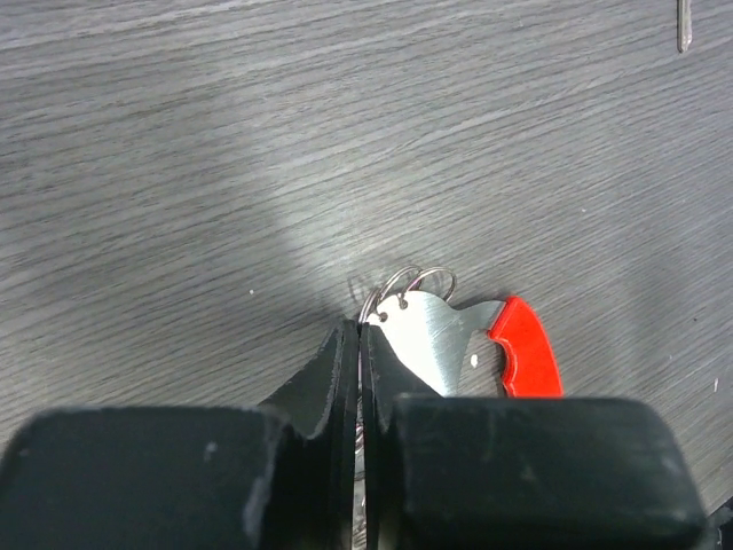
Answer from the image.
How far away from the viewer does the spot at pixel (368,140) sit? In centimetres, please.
approx. 14.9 centimetres

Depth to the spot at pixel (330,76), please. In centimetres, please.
approx. 14.0 centimetres

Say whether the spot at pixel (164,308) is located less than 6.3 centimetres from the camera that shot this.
no

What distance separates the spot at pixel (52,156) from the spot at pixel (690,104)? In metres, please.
approx. 0.259 metres

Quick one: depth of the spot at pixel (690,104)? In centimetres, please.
approx. 21.1 centimetres

